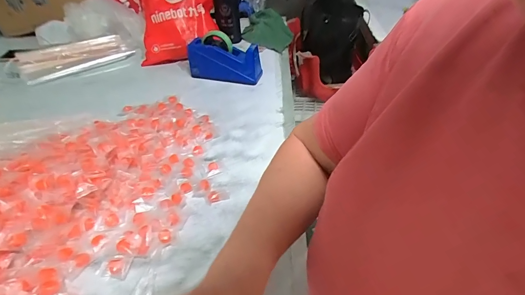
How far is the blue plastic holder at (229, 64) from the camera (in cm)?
85.8
